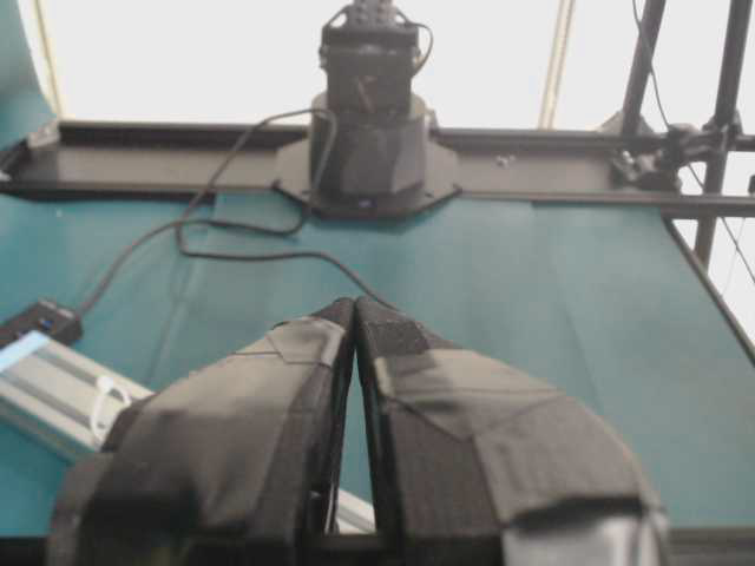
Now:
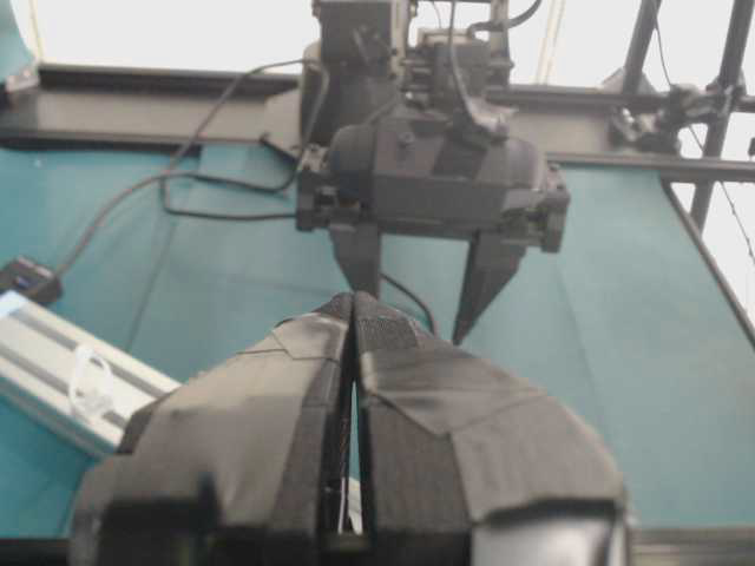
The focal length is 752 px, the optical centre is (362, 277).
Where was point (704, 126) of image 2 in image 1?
[703, 164]
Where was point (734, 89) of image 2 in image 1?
[730, 127]
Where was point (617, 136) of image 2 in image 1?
[618, 176]
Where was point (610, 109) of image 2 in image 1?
[610, 150]
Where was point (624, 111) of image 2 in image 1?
[624, 152]
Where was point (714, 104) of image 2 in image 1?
[711, 142]
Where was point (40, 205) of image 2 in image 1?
[61, 252]
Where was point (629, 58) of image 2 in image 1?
[627, 102]
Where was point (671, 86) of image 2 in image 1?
[669, 127]
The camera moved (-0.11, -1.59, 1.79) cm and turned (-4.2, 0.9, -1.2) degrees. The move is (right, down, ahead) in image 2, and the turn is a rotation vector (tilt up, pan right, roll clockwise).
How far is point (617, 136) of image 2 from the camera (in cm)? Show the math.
Match in image 1: (618, 176)
Lens distortion: small
With the camera's turn undone = (618, 176) rotated by (4.2, -0.9, 1.2) degrees = (611, 125)
Shift in y = 125 - 136 = -11 px
Pixels from centre = 125 - 277 = -152 px
Depth = (focal length × move down - pixels from centre × move ahead) / shift = (752 × (-1.59) - (-152) × 1.79) / (-11) = (-1195.68 - (-272.08)) / (-11) = -923.6 / (-11) = 84.0 cm
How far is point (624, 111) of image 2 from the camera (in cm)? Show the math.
Match in image 1: (624, 152)
Lens distortion: small
With the camera's turn undone = (624, 152) rotated by (4.2, -0.9, 1.2) degrees = (618, 101)
Shift in y = 101 - 111 = -10 px
Pixels from centre = 101 - 277 = -176 px
Depth = (focal length × move down - pixels from centre × move ahead) / shift = (752 × (-1.59) - (-176) × 1.79) / (-10) = (-1195.68 - (-315.04)) / (-10) = -880.64 / (-10) = 88.1 cm
